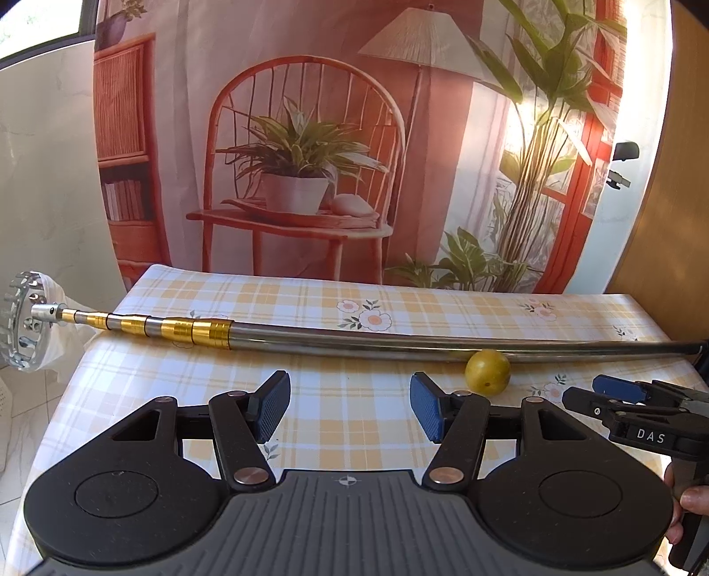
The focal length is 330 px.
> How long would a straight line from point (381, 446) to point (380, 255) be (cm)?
54.5 centimetres
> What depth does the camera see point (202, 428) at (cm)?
It's 8.8 centimetres away.
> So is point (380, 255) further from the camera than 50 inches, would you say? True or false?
False.
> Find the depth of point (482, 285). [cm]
It's 76.4 centimetres away.
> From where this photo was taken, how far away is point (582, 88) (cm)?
Somewhere near 46.7 centimetres.
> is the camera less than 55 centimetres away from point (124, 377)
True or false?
True.
